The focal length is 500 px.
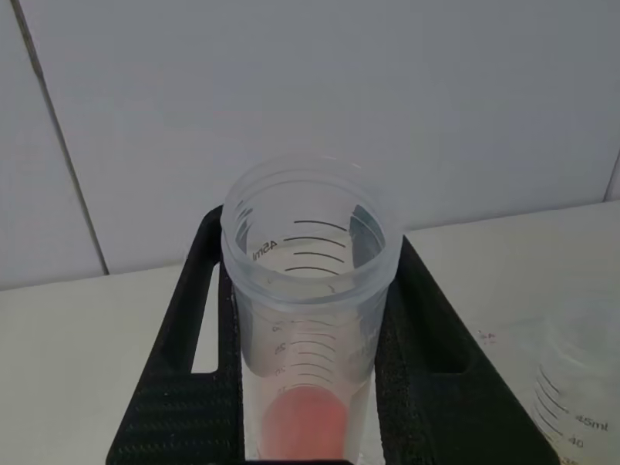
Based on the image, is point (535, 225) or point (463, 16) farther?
point (535, 225)

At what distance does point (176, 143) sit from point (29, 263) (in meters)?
0.148

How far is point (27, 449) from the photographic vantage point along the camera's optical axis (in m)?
0.249

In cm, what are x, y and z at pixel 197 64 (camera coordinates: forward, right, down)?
(30.2, -7.0, -10.4)

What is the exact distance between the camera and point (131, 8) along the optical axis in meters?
0.277

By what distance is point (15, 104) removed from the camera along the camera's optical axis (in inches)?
11.44

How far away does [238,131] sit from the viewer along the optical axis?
0.331 m

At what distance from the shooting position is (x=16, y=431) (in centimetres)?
25.7

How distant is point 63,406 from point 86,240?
0.127 meters

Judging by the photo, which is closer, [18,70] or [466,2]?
[18,70]

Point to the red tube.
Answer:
(309, 332)

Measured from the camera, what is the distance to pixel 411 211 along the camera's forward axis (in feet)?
1.285

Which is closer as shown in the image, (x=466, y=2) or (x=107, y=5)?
(x=107, y=5)

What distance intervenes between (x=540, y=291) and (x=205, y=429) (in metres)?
0.315

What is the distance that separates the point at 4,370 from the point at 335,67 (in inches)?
11.22

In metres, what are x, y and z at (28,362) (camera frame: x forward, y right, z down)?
(0.298, -0.180, 0.083)

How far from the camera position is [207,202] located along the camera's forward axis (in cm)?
35.4

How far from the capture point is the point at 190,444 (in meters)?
0.066
